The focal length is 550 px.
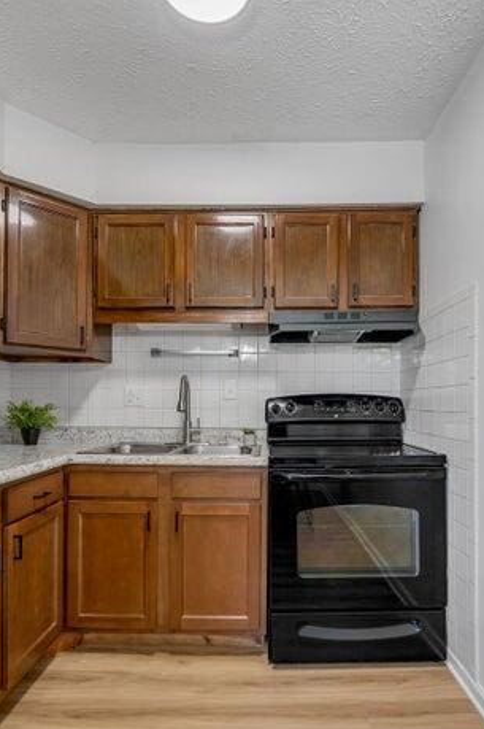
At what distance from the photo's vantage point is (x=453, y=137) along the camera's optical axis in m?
2.36

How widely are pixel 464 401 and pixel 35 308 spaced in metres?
1.97

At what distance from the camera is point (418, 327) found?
9.09ft

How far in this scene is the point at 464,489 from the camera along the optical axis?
2149 mm

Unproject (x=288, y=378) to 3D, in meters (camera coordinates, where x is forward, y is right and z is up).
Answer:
(3.10, 0.26, -0.08)

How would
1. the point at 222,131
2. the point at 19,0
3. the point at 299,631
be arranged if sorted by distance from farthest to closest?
the point at 222,131
the point at 299,631
the point at 19,0

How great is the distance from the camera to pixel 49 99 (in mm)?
2506

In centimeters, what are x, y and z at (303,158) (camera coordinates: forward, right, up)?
(285, 33, 108)

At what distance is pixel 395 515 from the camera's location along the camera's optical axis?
237cm

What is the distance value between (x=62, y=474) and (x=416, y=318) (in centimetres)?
185

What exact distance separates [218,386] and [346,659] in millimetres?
1499

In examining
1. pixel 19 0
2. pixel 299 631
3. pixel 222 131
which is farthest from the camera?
pixel 222 131

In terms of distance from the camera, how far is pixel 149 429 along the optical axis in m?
3.10

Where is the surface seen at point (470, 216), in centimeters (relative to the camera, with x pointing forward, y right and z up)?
(212, 90, 58)

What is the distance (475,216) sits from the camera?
2071 millimetres

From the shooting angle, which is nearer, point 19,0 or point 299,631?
point 19,0

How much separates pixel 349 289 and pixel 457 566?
1379 mm

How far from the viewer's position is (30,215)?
2.63 metres

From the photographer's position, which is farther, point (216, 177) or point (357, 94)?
point (216, 177)

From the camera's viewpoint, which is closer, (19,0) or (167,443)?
(19,0)

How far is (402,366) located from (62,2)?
230 centimetres

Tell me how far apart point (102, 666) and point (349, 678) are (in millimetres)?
1040

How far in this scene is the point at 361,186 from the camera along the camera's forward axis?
2835mm
